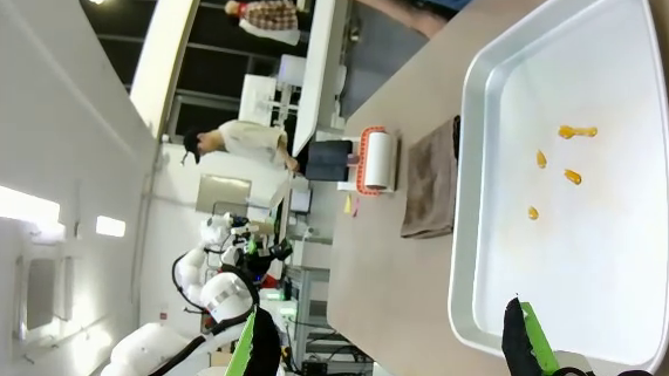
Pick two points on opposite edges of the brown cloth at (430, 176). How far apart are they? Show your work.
Physical size ~ 16.4 cm
Endpoints: (427, 236), (433, 131)
Apparent size = sqrt((433 - 427)**2 + (236 - 131)**2) = 105 px
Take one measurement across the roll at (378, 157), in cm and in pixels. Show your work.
Physical size ~ 11.2 cm
Endpoints: (375, 189), (381, 131)
Apparent size = sqrt((381 - 375)**2 + (189 - 131)**2) = 58 px
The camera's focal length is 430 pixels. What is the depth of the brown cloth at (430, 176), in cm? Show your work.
Distance from the camera = focal length * physical size / apparent size = 430 * 16.4 / 105 = 67.2 cm
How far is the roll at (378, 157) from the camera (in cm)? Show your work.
Distance from the camera = focal length * physical size / apparent size = 430 * 11.2 / 58 = 83.0 cm
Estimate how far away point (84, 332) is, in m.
3.173
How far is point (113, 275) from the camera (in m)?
4.084
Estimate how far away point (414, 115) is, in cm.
77.4
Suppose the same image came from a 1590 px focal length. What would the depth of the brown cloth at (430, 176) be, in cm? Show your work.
Distance from the camera = focal length * physical size / apparent size = 1590 * 16.4 / 105 = 248.3 cm
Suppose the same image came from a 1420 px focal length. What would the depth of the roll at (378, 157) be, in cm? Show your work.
Distance from the camera = focal length * physical size / apparent size = 1420 * 11.2 / 58 = 274.2 cm
